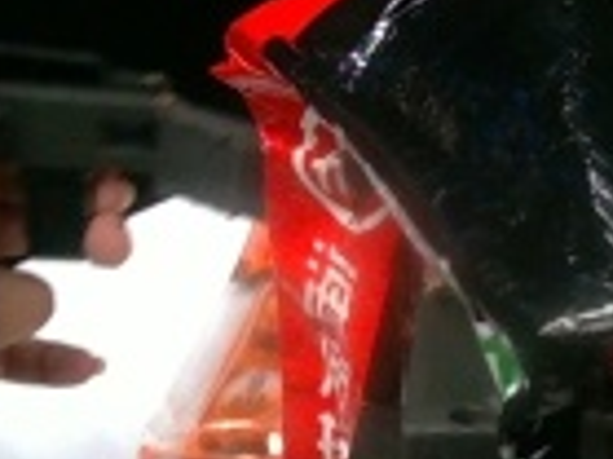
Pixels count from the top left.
Q1. Checking: how far is the spot at pixel (x=85, y=24) from the pouch located at (x=531, y=116)? Answer in mm.
A1. 1250 millimetres

Q2. Checking: how far is the spot at pixel (x=244, y=267) from the spot at pixel (x=593, y=297)? Answer in mm.
A2. 519 millimetres

Q3. Checking: how far is the spot at pixel (x=597, y=178) from the spot at pixel (x=6, y=231)? Answer in mm.
A3. 237 millimetres

Q4. Checking: how far is the spot at pixel (x=465, y=412) from the spot at pixel (x=235, y=452)? Answer in mm.
A4. 379 millimetres

Q5. Less than 50 millimetres between the lens and the pouch located at (x=531, y=116)?
A5. no

Q6. Would you say the spot at pixel (x=597, y=178) lies more than 35 millimetres from where the camera is?
A6. yes

Q7. Can you tell me which is farther away, the spot at pixel (x=593, y=297) or the spot at pixel (x=244, y=267)?
A7. the spot at pixel (x=244, y=267)

